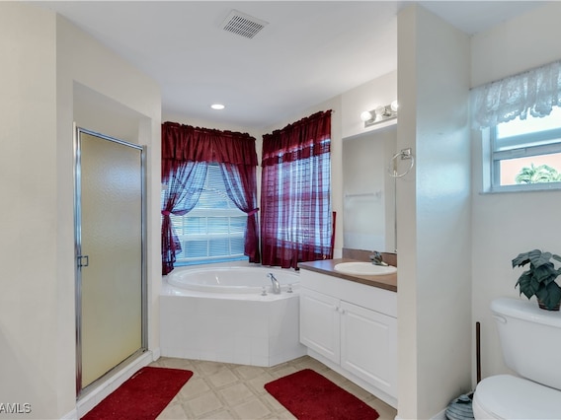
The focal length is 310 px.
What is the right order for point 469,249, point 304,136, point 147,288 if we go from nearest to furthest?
point 469,249, point 147,288, point 304,136

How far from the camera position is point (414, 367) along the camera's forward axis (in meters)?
1.67

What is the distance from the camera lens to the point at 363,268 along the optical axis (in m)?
2.46

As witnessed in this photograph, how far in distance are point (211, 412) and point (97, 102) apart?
2.21m

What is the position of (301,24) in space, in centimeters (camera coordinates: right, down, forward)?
(13, -113, 186)

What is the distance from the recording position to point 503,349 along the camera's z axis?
1653 millimetres

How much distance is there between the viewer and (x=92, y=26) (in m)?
1.85

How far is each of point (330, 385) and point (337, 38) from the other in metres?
2.41

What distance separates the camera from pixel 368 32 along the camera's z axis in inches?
76.5

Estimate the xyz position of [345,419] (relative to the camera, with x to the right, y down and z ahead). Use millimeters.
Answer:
(389, 1264, 1856)

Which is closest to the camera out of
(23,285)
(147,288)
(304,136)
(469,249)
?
(23,285)

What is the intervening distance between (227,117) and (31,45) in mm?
2132

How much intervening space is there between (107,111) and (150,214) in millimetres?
876

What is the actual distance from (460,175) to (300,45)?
1349mm

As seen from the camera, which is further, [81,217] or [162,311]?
[162,311]

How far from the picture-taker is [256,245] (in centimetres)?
403

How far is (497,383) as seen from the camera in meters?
1.48

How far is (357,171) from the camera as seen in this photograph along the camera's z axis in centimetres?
287

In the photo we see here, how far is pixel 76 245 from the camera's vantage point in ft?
6.35

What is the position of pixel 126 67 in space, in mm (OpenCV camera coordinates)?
(-1145, -1064, 2281)

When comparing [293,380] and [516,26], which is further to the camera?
[293,380]

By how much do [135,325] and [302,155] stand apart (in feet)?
7.48

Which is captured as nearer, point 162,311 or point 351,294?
point 351,294
